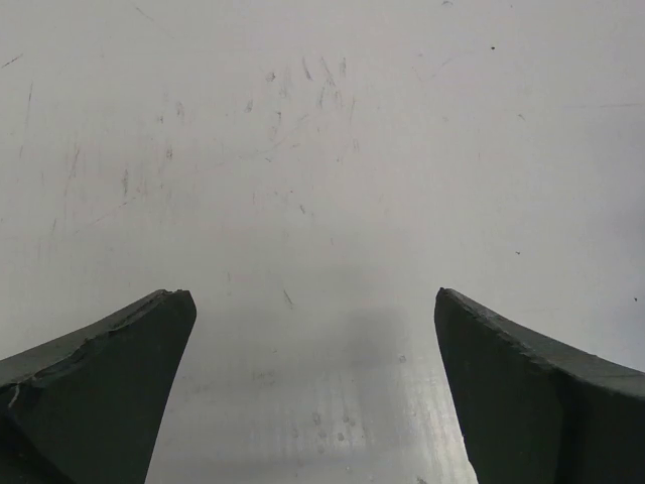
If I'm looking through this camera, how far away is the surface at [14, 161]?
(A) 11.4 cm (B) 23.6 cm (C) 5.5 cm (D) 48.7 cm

B

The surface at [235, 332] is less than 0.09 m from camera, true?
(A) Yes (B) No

B

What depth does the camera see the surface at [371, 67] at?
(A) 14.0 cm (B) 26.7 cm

B

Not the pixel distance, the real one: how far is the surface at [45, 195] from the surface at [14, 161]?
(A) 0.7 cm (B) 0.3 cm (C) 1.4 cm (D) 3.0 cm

D

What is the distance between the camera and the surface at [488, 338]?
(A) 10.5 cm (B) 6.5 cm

A

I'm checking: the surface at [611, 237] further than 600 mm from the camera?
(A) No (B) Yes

A

